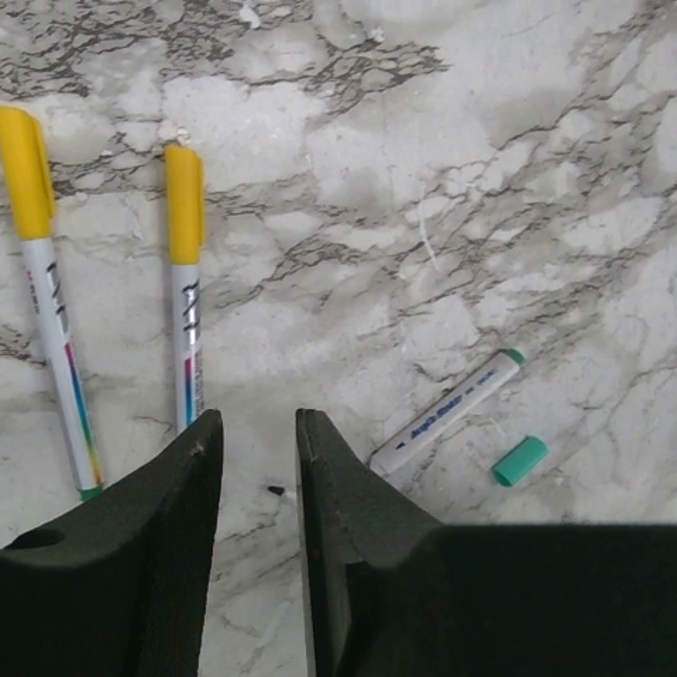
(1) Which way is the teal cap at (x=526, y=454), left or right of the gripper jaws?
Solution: Hmm, right.
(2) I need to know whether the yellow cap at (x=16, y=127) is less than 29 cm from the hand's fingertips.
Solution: yes
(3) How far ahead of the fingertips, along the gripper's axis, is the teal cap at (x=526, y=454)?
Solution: Close to 8.0 cm.
